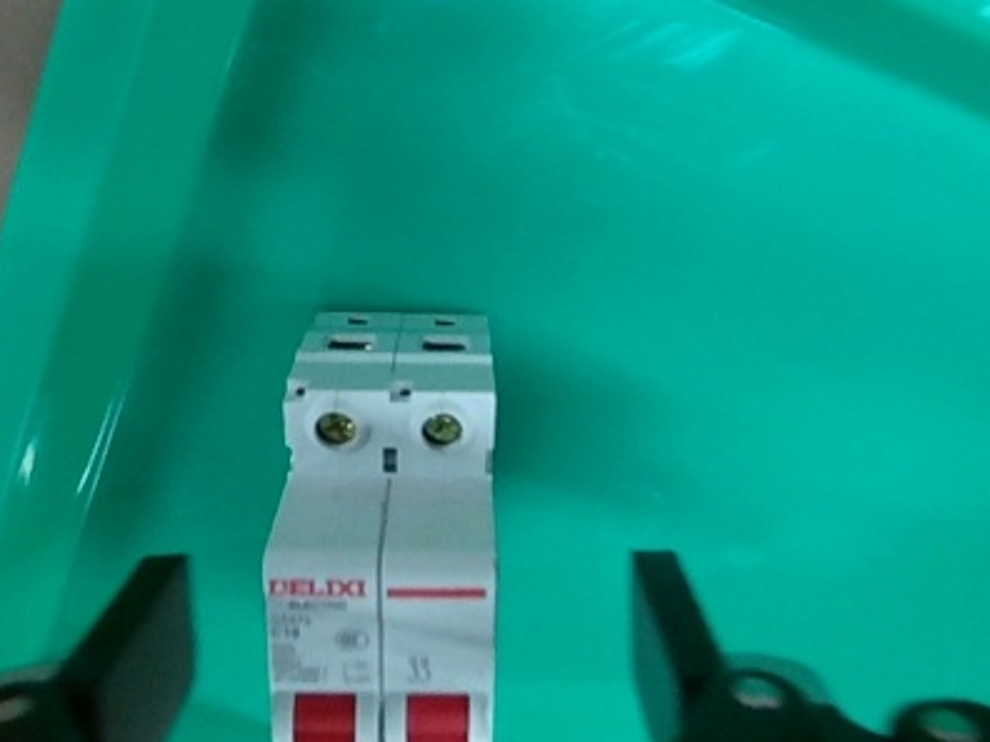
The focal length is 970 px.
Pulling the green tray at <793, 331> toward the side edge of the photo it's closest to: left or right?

right

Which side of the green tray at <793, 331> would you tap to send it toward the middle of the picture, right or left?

right

